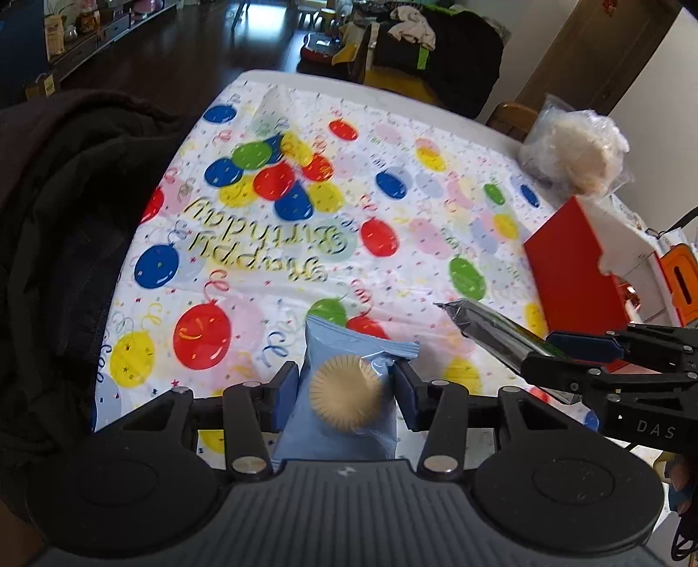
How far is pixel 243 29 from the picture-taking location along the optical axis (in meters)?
2.249

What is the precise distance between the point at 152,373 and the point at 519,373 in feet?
0.808

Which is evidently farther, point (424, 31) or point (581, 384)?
point (424, 31)

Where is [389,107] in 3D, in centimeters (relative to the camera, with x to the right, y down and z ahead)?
(7.3, -30.8, 48.2)

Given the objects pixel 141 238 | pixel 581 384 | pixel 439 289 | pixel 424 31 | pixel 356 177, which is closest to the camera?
pixel 581 384

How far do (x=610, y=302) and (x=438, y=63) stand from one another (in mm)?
1844

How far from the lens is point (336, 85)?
477mm

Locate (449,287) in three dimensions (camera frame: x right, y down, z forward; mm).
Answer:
(104, -4, 318)

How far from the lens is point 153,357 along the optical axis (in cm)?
20.6

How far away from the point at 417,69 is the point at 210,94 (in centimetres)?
122.9

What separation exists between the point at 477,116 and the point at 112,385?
7.630ft

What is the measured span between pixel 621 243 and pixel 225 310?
0.551 metres

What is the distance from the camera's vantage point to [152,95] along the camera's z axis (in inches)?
56.99

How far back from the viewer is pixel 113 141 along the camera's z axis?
0.878ft

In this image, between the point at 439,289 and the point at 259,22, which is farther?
the point at 259,22

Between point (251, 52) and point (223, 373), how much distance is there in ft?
8.911

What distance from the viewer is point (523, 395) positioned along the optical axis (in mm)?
89

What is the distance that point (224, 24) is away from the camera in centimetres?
226.4

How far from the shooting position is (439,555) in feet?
0.119

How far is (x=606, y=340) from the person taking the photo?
0.162 meters

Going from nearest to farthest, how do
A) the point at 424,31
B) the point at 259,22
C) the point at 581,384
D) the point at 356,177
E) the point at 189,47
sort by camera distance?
the point at 581,384
the point at 356,177
the point at 424,31
the point at 189,47
the point at 259,22

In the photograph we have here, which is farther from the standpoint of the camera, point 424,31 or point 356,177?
point 424,31

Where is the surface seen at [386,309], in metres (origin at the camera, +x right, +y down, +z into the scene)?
(0.035, 0.015, 0.282)
